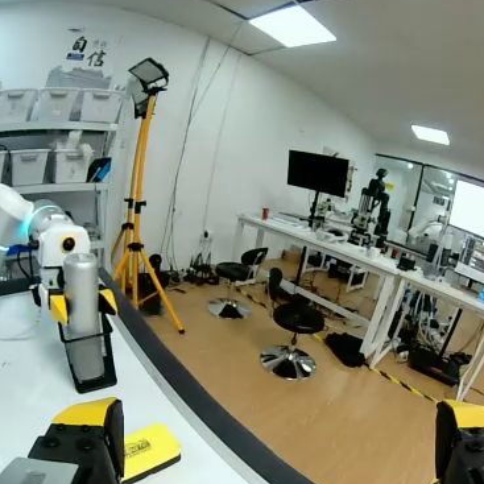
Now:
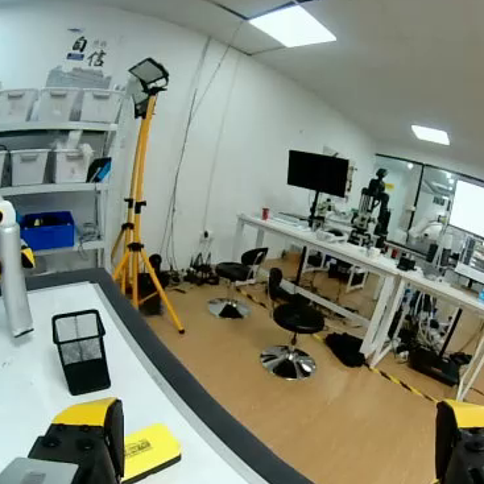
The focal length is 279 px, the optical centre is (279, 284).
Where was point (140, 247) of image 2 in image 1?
[140, 247]
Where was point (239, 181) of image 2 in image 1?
[239, 181]
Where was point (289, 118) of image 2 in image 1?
[289, 118]
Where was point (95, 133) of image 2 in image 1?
[95, 133]
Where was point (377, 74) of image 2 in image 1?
[377, 74]
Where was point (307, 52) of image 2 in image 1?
[307, 52]
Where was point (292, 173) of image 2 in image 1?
[292, 173]
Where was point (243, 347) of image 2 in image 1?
[243, 347]
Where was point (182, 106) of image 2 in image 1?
[182, 106]
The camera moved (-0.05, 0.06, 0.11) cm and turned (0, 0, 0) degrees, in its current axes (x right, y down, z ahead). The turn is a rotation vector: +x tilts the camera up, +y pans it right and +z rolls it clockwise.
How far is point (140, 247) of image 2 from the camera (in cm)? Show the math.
In image 1: (140, 247)
Lens distortion: too large to triangulate
Depth by eye ~ 169.7 cm
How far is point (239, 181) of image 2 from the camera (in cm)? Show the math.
In image 1: (239, 181)
Lens distortion: too large to triangulate
Depth by eye ~ 307.7 cm
